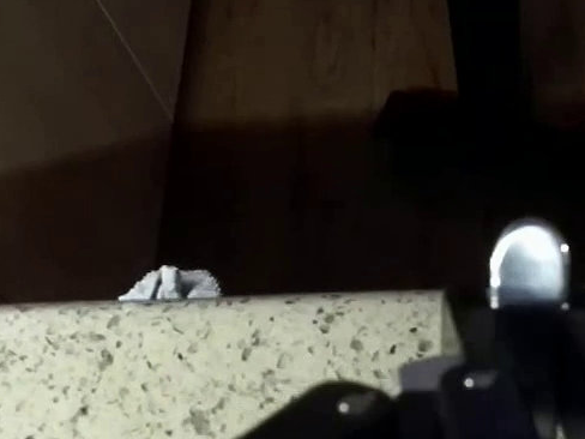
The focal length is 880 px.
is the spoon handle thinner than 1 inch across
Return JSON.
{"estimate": true}
